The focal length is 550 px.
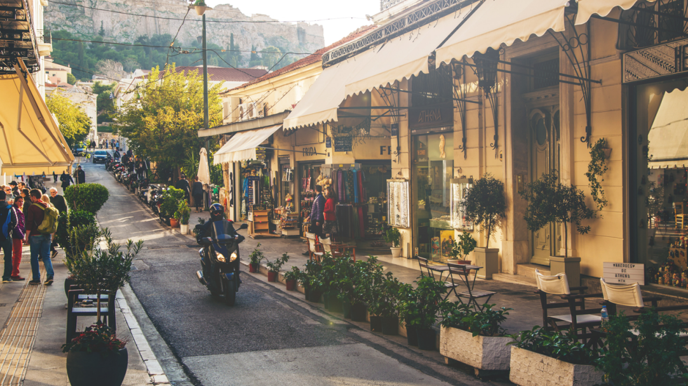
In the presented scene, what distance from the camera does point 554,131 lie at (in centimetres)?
1025

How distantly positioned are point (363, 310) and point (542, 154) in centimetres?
502

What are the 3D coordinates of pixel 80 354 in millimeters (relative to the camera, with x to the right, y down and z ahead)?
(-2279, 1401, 4786)

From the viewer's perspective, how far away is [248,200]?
23062mm

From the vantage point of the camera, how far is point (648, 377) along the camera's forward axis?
391 centimetres

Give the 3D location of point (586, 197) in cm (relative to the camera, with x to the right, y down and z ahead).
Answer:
(409, 8, 919)

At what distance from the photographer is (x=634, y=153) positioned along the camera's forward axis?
8.47m

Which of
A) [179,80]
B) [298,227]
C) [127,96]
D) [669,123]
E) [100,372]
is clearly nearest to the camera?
[100,372]

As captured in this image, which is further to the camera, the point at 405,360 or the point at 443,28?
the point at 443,28

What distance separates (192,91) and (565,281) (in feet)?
111

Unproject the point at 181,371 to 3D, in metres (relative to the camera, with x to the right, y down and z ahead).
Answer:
(-1.78, 1.95, 6.03)

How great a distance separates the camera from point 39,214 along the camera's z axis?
10.8 metres

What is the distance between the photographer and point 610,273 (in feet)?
19.6

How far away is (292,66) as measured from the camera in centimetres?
2447

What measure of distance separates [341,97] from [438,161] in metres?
2.84

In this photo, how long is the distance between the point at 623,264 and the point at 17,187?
18661 millimetres

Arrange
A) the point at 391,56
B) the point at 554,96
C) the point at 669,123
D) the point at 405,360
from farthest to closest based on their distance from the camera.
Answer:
the point at 391,56 → the point at 554,96 → the point at 669,123 → the point at 405,360

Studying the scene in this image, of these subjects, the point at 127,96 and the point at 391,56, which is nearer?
the point at 391,56

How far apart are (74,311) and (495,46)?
6442 mm

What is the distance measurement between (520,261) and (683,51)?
15.9ft

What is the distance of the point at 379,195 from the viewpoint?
17051 millimetres

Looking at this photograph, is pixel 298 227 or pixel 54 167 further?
pixel 298 227

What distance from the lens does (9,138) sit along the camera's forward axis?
1096 cm
